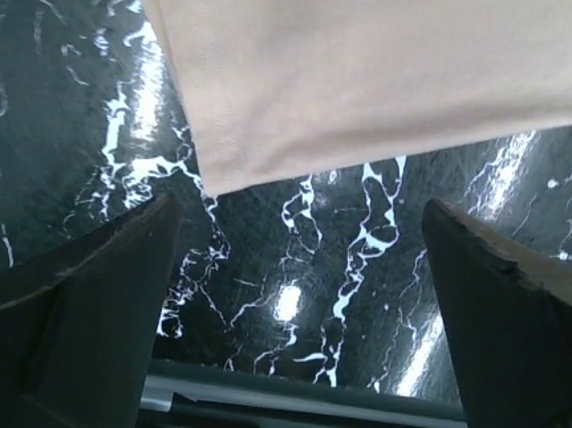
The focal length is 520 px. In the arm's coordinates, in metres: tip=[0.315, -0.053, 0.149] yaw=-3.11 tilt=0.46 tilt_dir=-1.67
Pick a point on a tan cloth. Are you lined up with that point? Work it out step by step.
Tan cloth: at (457, 23)
Spot straight below the gripper: (288, 79)
Gap right in the image ≈ 0.086 m
Gap up in the image ≈ 0.030 m
Image right, in the arm's axes = (cos(yaw), sin(yaw)) = (cos(-3.11), sin(-3.11)) = (-1.000, -0.032)
Image up, in the arm's axes = (-sin(yaw), cos(yaw)) = (0.032, -1.000)
Move = gap right · image right + gap up · image up = 0.086 · (-1.000, -0.032) + 0.030 · (0.032, -1.000) = (-0.085, -0.033) m
Goal = tip + move = (0.315, -0.053) + (-0.085, -0.033) = (0.230, -0.086) m
Distance to move = √((-0.085)² + (-0.033)²) = 0.091 m
Lined up (within 0.02 m)? 0.091 ≥ 0.02, so no
